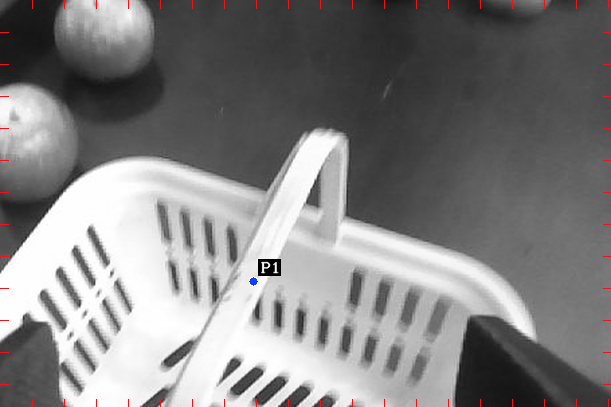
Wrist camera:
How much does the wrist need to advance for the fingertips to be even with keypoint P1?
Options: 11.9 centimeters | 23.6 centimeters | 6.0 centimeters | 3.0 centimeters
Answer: 11.9 centimeters
